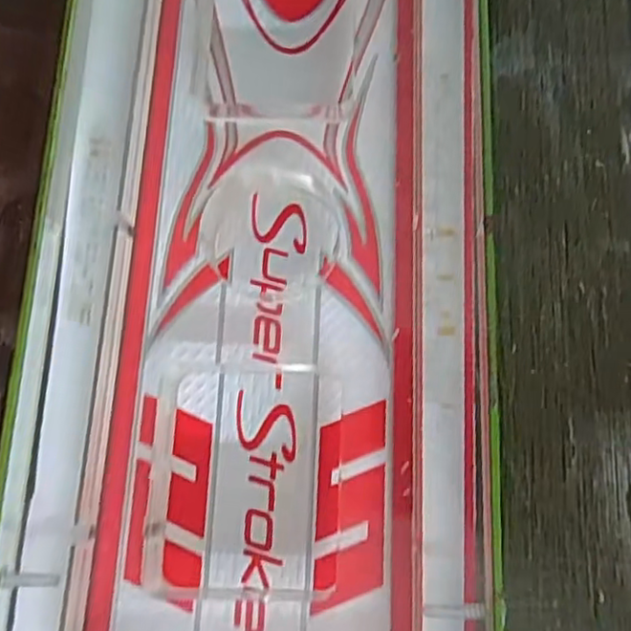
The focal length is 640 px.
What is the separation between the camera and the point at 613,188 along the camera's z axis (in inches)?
8.16

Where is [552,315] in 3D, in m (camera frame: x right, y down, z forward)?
(0.078, 0.000, 0.199)

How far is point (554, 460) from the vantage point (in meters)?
0.188

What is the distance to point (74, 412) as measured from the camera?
19.9 cm

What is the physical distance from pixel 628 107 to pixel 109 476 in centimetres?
20.8

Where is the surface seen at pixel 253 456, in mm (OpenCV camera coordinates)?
(-17, 43, 196)

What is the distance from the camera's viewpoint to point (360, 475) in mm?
186

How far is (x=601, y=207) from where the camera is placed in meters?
0.206

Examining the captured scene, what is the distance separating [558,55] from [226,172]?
12.5 centimetres

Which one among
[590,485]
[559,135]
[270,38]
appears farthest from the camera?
[270,38]

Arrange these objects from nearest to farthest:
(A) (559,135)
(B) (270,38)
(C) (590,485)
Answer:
(C) (590,485)
(A) (559,135)
(B) (270,38)

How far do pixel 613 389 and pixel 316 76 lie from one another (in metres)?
0.147

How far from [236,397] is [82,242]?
6.7 cm

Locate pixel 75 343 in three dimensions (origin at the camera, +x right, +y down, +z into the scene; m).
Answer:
(-0.070, 0.009, 0.201)

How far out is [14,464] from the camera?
0.622 ft

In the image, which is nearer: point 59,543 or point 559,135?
point 59,543

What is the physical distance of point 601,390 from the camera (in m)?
0.191

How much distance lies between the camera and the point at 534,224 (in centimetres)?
20.7

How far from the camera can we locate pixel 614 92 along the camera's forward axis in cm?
21.7

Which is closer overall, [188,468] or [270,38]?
[188,468]

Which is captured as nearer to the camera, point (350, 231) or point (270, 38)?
point (350, 231)

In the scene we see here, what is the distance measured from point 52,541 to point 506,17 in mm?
225
